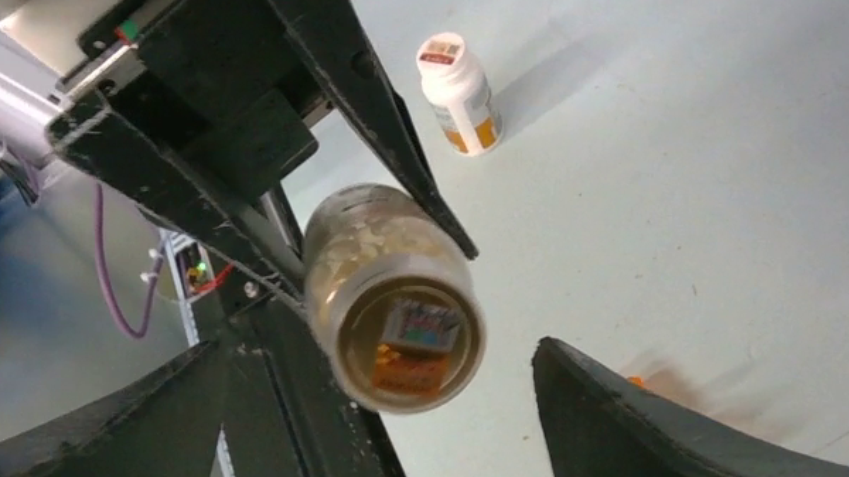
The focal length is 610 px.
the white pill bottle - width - 46 mm
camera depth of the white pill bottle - 463 mm
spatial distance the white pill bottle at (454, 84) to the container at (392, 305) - 357 mm
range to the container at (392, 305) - 146 mm
